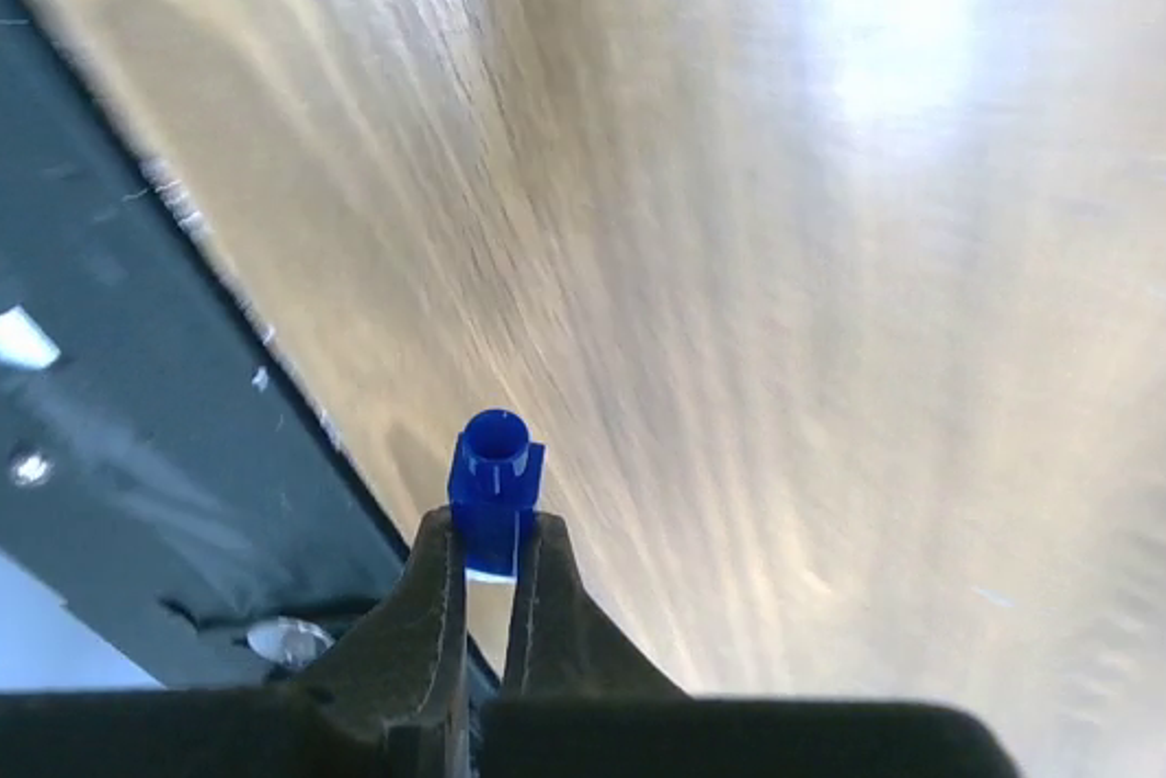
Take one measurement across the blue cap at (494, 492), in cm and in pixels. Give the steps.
True size ~ 1.3 cm
Edges: (448, 484), (536, 500)
Apparent size = sqrt((536 - 448)**2 + (500 - 484)**2) = 89 px
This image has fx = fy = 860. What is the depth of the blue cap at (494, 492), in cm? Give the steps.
Depth = focal length * true size / apparent size = 860 * 1.3 / 89 = 12.6 cm
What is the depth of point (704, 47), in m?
0.127
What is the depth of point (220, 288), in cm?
17.5
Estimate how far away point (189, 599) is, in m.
0.273
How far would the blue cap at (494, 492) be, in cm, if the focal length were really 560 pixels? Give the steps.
Depth = focal length * true size / apparent size = 560 * 1.3 / 89 = 8.2 cm
